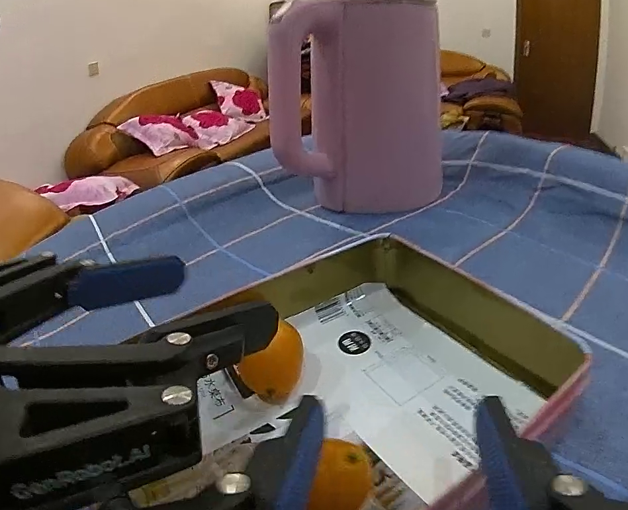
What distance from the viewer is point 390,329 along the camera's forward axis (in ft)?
0.78

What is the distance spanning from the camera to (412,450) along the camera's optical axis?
0.532ft

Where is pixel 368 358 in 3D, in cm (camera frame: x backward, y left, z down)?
(-21.9, -2.9, 5.7)

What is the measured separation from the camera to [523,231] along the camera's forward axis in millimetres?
322

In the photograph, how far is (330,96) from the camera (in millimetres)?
351

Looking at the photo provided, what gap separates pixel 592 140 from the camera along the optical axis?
3352mm

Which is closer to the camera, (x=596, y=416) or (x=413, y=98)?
(x=596, y=416)

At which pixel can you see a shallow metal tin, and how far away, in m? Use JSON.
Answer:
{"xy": [494, 305], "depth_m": 0.184}

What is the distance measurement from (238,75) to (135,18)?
112.4 centimetres

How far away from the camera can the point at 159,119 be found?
2249 millimetres

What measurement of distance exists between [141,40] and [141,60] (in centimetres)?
17.0

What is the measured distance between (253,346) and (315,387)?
78 millimetres

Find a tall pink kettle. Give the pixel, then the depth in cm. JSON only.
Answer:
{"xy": [359, 102], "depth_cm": 34.7}

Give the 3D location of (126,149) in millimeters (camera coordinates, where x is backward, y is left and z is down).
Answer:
(-2210, 1145, -646)

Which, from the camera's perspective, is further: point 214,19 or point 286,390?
point 214,19

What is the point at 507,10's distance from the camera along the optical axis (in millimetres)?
3198

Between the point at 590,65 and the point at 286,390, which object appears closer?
the point at 286,390

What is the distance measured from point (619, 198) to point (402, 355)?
10.25 inches

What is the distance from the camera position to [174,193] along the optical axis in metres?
0.43
